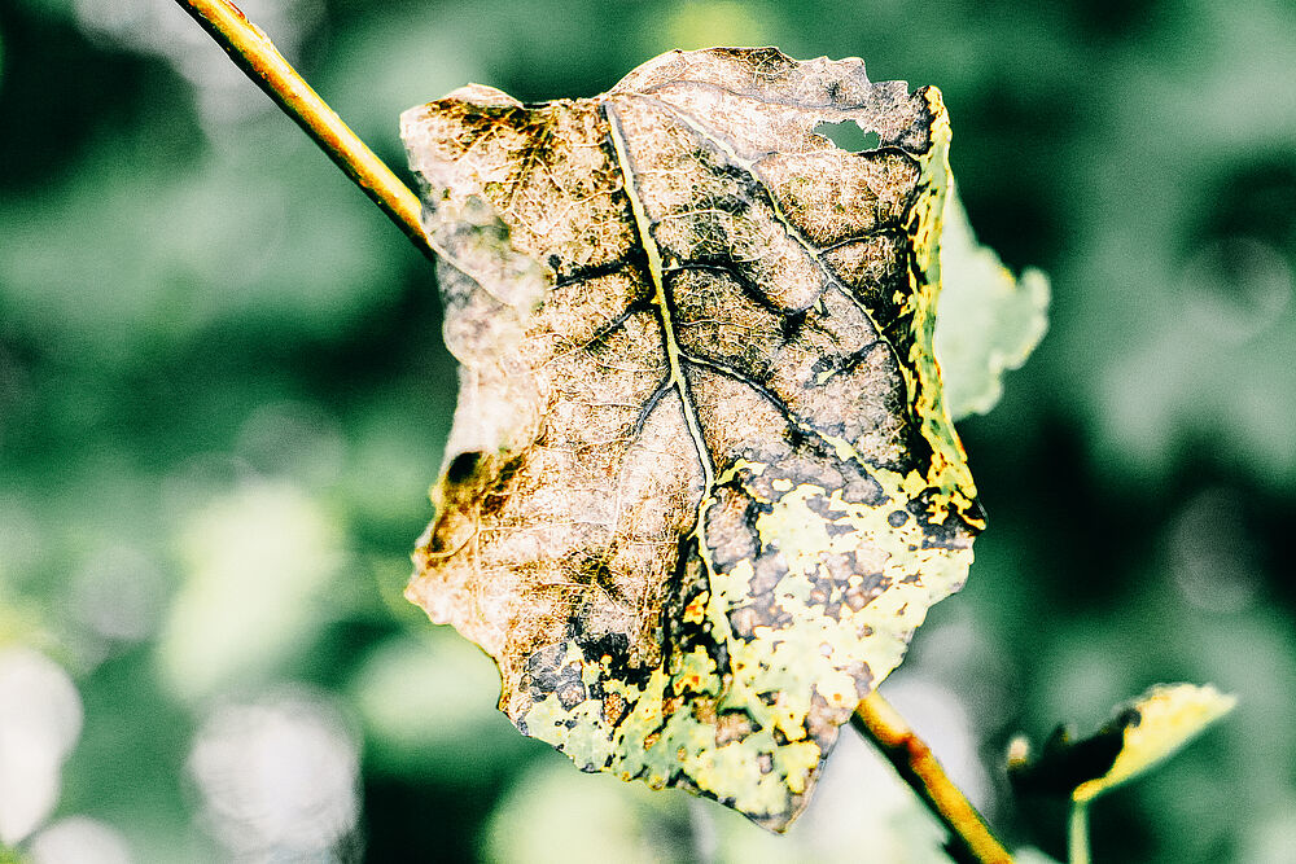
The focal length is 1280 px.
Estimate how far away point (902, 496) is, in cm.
10.2
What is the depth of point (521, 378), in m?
0.101
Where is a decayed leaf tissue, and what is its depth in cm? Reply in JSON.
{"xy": [694, 411], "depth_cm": 10.7}
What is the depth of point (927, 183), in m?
0.100
